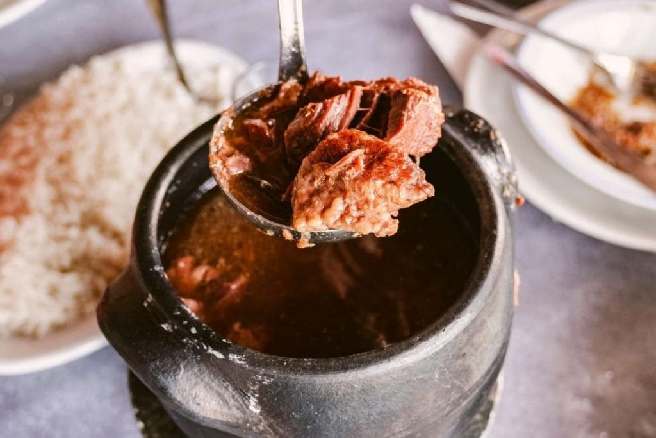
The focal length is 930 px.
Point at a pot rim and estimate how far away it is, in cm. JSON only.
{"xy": [316, 366], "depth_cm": 39.2}
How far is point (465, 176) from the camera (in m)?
0.460
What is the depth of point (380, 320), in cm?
46.9
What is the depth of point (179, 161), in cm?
46.5
